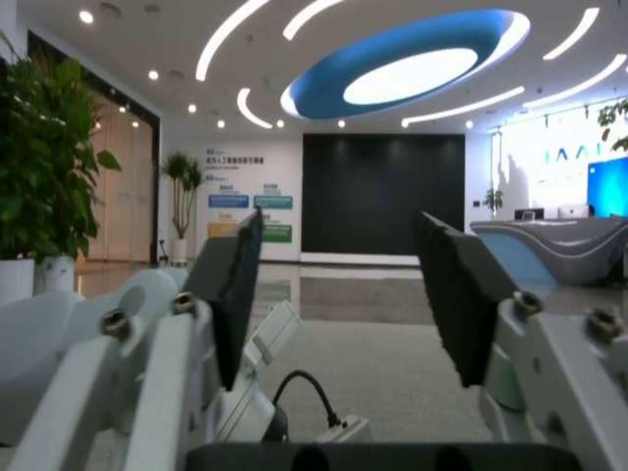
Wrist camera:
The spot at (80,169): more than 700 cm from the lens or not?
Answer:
no
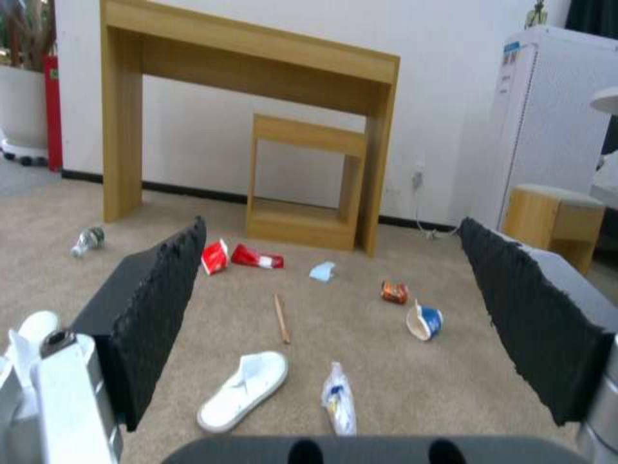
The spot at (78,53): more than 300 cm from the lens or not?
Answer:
no
